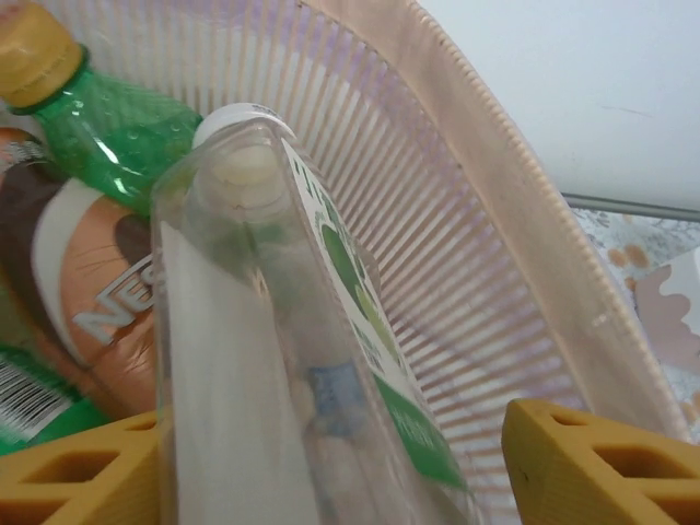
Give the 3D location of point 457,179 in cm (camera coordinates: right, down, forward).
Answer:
(4.0, -2.9, 15.2)

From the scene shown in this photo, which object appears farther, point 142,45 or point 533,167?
point 142,45

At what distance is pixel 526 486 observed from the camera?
0.083 metres

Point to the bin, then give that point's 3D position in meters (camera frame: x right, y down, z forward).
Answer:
(492,251), at (0.049, -0.004, 0.144)

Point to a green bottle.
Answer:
(111, 132)

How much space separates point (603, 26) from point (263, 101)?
1.300ft

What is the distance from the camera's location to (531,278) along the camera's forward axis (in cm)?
13.1

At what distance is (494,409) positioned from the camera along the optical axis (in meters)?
0.150

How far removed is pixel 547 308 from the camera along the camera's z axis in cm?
12.7

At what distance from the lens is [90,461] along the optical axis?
0.072m

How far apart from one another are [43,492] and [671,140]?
0.743m

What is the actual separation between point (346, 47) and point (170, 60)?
7.3 centimetres

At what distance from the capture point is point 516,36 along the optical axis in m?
0.416

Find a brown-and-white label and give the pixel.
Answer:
[98,284]

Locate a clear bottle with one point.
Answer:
[252,360]

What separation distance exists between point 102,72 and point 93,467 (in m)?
0.162

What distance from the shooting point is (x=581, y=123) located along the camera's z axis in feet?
1.749

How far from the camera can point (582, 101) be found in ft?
1.644

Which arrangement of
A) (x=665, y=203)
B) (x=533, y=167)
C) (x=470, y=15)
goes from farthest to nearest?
(x=665, y=203), (x=470, y=15), (x=533, y=167)

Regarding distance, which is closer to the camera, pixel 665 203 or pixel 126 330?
pixel 126 330

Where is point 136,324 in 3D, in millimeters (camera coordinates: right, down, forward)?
(-62, 18, 127)
